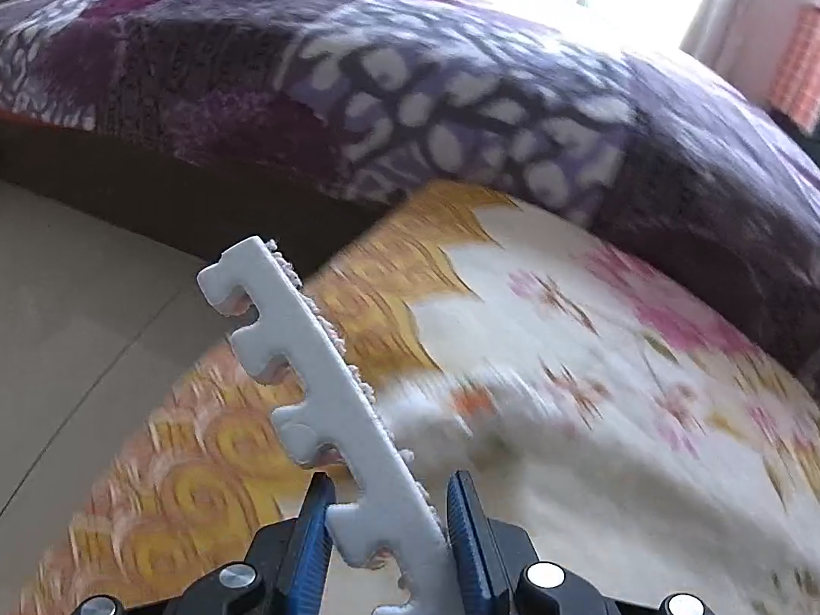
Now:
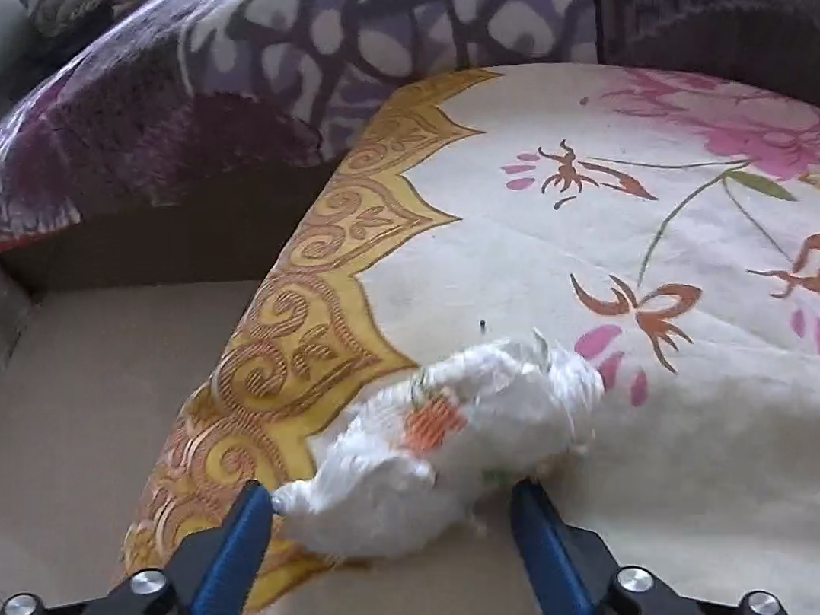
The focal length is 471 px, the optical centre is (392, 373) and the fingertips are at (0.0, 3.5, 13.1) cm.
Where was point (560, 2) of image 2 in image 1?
[584, 179]
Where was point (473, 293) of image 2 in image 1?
[484, 347]
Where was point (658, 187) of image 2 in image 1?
[601, 328]
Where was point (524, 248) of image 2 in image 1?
[517, 333]
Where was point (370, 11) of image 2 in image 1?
[453, 115]
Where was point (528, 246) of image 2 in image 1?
[520, 333]
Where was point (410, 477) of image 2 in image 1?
[459, 431]
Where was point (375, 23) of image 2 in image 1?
[452, 124]
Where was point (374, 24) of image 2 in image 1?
[451, 125]
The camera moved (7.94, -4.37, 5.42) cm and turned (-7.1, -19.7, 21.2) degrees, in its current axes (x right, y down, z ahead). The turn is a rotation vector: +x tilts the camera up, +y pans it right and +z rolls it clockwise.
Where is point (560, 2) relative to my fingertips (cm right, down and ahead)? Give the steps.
In image 1: (584, 179)
Lens distortion: too large to triangulate
Estimated depth ≈ 18.1 cm
Right of the camera ≈ 9.0 cm
Down from the camera ≈ -19.9 cm
From the fingertips = (right, down, depth) − fingertips = (9.0, -19.9, 18.1) − (0.0, 3.5, 13.1) = (9.0, -23.4, 5.0) cm
Between the fingers? no
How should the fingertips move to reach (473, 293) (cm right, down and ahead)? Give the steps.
In image 1: (484, 347)
Lens distortion: small
Without the rotation = (484, 347) rotated by (7.1, 19.7, -21.2) degrees = (641, 211)
Parallax in x = 641 − 473 = 168 px
Pixels from centre = 641 − 392 = 249 px
Depth = (focal length × move right − pixels from centre × move ahead) ÷ parallax = (471 × 7.94 − 249 × 5.42) ÷ 168 = (3739.74 − 1349.58) ÷ 168 = 2390.16 ÷ 168 = 14.2 cm
Right of the camera = (x − centre x) × depth ÷ focal length = (473 − 392) × 14.2 ÷ 471 = 2.4 cm
Down from the camera = (y − centre y) × depth ÷ focal length = (293 − 373) × 14.2 ÷ 471 = -2.4 cm
From the fingertips = (right, down, depth) − fingertips = (2.4, -2.4, 14.2) − (0.0, 3.5, 13.1) = (2.4, -5.9, 1.1) cm
Between the fingers? no
